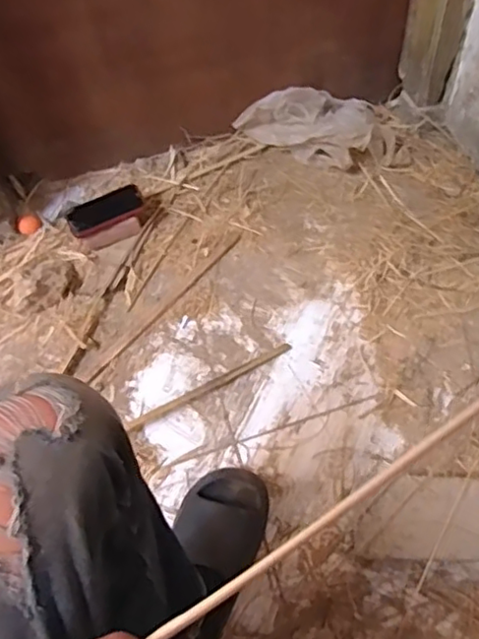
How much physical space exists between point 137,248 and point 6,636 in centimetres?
78.4

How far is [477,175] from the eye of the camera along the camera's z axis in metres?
1.138

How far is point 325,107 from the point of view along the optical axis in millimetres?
1198

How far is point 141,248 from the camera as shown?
1126 millimetres

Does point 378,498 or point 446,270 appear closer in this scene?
point 378,498

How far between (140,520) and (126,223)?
707 millimetres

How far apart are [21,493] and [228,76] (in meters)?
0.922

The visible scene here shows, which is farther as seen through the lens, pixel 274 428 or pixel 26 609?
pixel 274 428

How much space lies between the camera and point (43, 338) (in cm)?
106.3

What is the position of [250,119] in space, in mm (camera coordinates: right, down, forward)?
(23, -386, 1197)

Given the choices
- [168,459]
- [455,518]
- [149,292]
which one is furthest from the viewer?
[149,292]

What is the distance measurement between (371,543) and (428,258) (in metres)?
0.495

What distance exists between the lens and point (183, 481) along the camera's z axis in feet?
3.037

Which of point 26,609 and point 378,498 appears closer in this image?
point 26,609

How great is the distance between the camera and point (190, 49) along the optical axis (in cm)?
107.5

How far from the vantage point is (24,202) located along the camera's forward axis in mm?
1209

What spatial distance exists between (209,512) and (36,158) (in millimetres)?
751

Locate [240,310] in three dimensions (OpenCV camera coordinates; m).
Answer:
(0.004, -0.015, 1.061)

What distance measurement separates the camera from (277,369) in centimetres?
99.8

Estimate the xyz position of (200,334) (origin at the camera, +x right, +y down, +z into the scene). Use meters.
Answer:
(-0.063, 0.024, 1.046)

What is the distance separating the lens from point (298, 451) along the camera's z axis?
0.929 metres

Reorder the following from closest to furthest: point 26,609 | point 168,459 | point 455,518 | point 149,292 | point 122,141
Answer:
point 26,609 < point 455,518 < point 168,459 < point 149,292 < point 122,141

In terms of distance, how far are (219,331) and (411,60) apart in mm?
643
